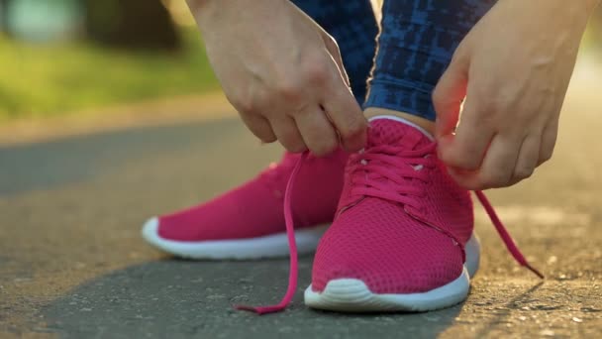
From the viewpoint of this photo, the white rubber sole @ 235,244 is 96.4 centimetres away.
